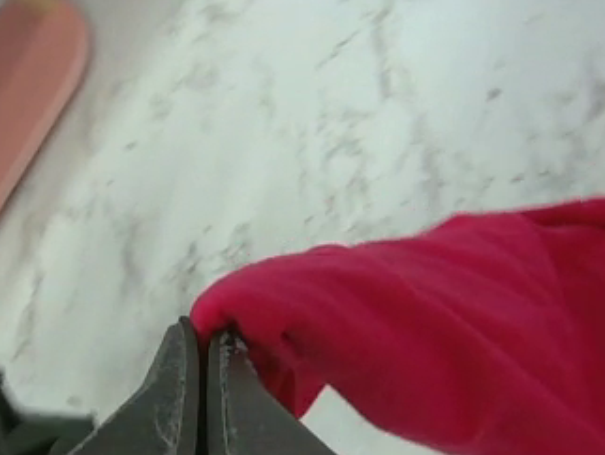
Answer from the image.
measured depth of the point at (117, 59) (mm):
695
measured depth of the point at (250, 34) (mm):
644
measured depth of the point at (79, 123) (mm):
680
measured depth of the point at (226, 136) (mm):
608
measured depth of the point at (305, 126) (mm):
582
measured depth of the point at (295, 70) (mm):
608
